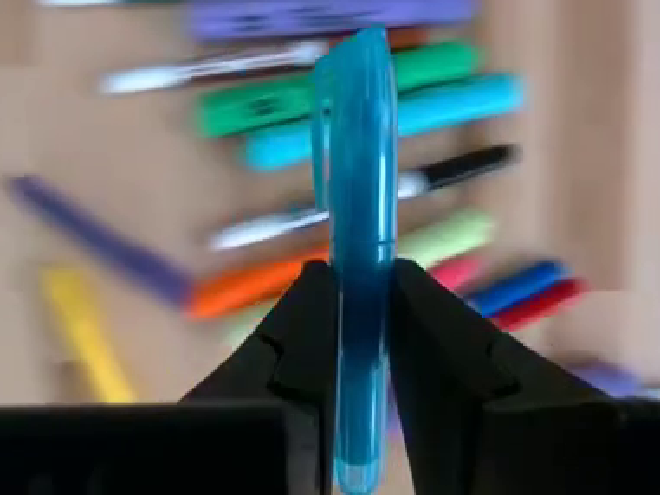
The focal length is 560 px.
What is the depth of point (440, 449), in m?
0.070
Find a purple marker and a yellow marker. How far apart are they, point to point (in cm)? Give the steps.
Purple marker: at (269, 14), depth ≈ 23.3 cm
Yellow marker: at (68, 293), depth ≈ 24.0 cm
Difference across the image ≈ 14.6 cm
Depth difference = 24.0 − 23.3 = 0.7 cm
Straight-line distance = √(difference across the image² + depth difference²) = √(14.6² + 0.7²) = 14.6 cm
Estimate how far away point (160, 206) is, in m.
0.246
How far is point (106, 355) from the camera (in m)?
0.246
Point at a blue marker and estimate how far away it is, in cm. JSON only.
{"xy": [487, 94], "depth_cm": 24.4}
